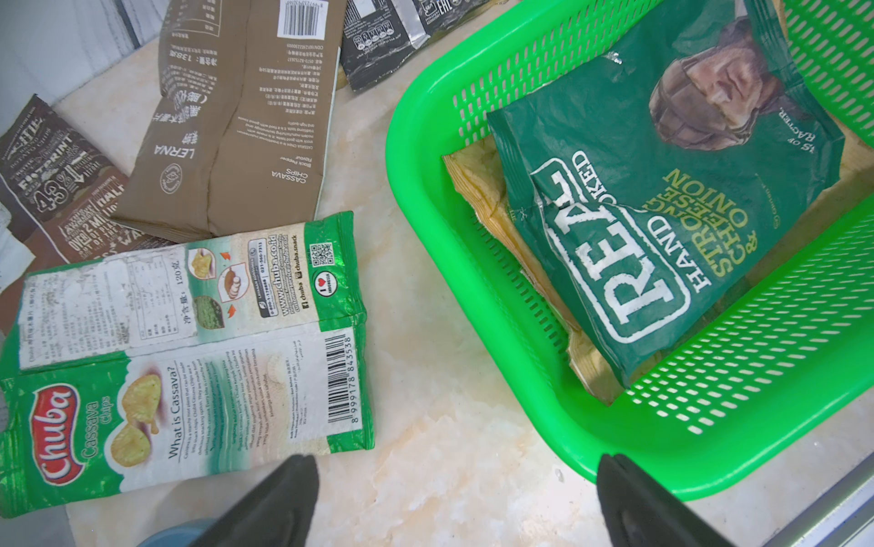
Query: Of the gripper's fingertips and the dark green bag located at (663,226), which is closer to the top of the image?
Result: the dark green bag located at (663,226)
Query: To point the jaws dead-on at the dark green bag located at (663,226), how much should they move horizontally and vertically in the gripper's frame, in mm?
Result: right by 135 / up by 33
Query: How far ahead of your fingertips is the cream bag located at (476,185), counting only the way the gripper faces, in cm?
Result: 16.9
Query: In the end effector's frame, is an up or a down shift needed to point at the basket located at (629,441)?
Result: down
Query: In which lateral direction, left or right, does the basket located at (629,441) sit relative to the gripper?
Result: right
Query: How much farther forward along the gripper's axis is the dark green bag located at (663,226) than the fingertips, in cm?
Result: 12.3
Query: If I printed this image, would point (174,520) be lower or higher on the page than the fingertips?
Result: lower
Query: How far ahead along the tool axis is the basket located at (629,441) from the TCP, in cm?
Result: 4.8
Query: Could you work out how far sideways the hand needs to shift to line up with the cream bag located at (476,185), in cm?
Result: right by 2.3
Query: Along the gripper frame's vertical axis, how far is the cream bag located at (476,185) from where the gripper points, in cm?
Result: up by 4.8
